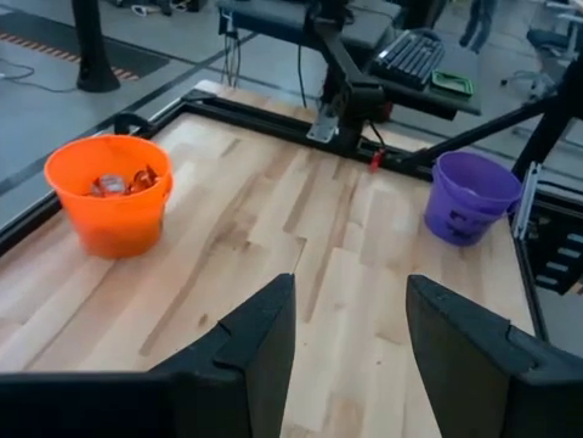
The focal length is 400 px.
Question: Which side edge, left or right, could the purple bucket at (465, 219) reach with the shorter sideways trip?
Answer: Right.

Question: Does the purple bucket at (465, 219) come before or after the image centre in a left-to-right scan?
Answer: After.

